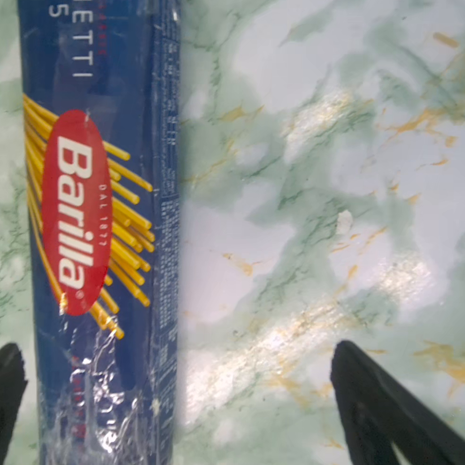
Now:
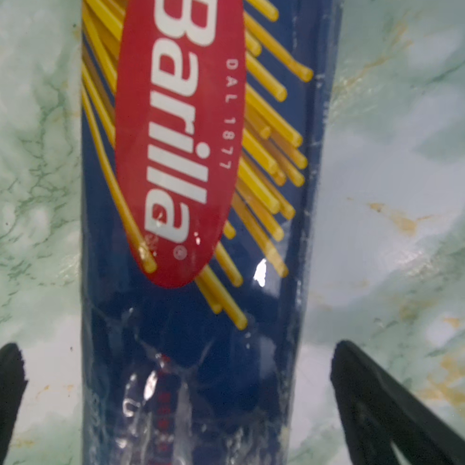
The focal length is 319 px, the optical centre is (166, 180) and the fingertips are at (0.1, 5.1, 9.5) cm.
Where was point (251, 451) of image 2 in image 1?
[132, 416]
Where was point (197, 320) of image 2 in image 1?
[92, 334]
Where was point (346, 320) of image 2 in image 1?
[216, 332]
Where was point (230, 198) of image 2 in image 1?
[107, 262]
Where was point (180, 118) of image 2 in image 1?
[75, 218]
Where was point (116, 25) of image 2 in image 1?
[40, 165]
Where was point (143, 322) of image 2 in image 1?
[62, 336]
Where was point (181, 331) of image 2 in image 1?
[83, 340]
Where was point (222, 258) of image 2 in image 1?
[105, 297]
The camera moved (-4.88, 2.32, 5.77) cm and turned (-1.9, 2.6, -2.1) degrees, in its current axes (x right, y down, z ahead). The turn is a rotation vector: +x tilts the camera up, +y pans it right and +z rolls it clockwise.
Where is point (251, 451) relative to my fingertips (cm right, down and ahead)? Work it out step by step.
Match in image 1: (132, 416)
Lens distortion: small
Without the rotation = (132, 416) rotated by (1.9, -2.6, 2.1) degrees = (110, 400)
Disparity in x = 110 - 251 = -141 px
Pixels from centre = 110 - 166 = -56 px
Depth = (focal length * move right - pixels from centre * move ahead) / disparity = (319 * (-4.88) - (-56) * 5.77) / (-141) = (-1556.72 - (-323.12)) / (-141) = -1233.6 / (-141) = 8.7 cm
Right of the camera ≈ 2.3 cm
Down from the camera ≈ 6.9 cm
From the fingertips = (right, down, depth) - fingertips = (2.3, 6.9, 8.7) - (0.1, 5.1, 9.5) = (2.2, 1.8, -0.8) cm
Between the fingers? maybe
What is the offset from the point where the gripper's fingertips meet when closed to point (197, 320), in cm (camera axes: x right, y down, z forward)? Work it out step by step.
Match in image 1: (92, 334)
Lens distortion: small
Without the rotation = (92, 334) rotated by (1.9, -2.6, 2.1) degrees = (72, 320)
Disparity in x = 72 - 197 = -125 px
Pixels from centre = 72 - 166 = -94 px
Depth = (focal length * move right - pixels from centre * move ahead) / disparity = (319 * (-4.88) - (-94) * 5.77) / (-125) = (-1556.72 - (-542.38)) / (-125) = -1014.34 / (-125) = 8.1 cm
Right of the camera ≈ 0.8 cm
Down from the camera ≈ 3.4 cm
From the fingertips = (right, down, depth) - fingertips = (0.8, 3.4, 8.1) - (0.1, 5.1, 9.5) = (0.7, -1.7, -1.4) cm
Between the fingers? no
